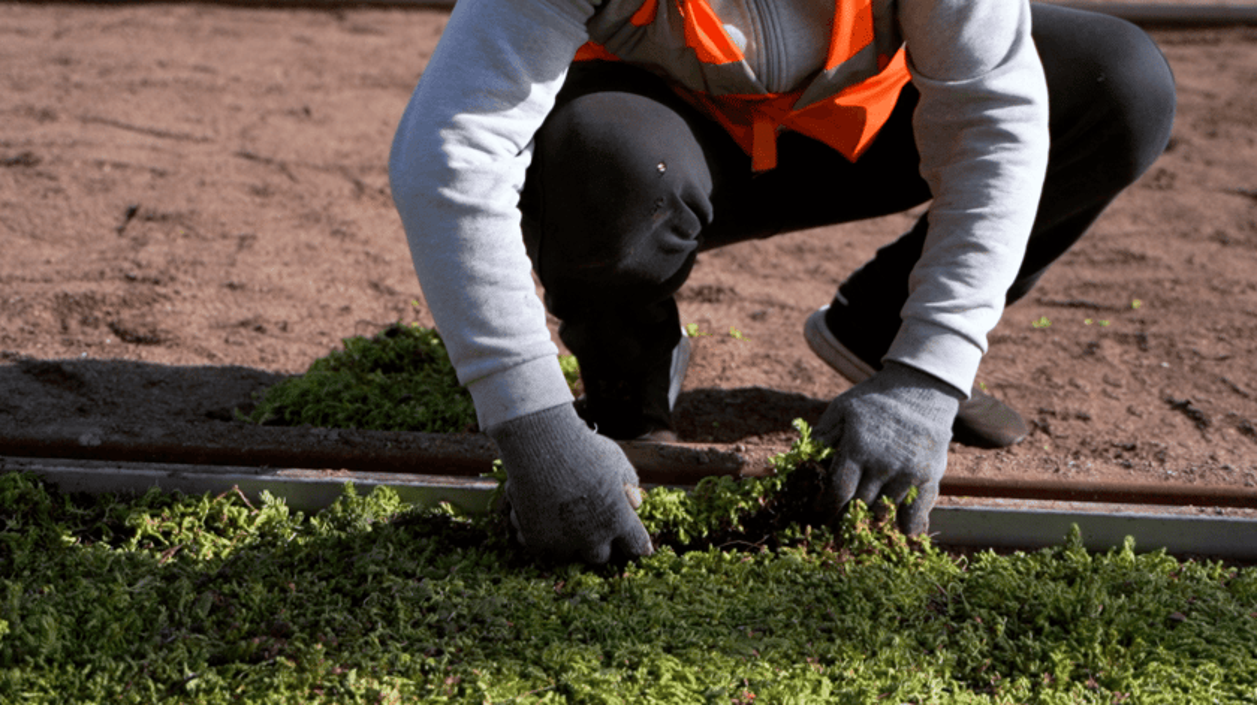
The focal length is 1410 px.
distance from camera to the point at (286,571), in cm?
115.4 cm or so.
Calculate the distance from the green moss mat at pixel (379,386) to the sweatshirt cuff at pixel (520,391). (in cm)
It comes to 44.3 cm.
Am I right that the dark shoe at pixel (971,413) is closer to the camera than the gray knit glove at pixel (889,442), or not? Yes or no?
no
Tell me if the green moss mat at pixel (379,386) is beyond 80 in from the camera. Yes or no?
no
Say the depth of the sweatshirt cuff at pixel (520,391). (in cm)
About 110.9 cm.
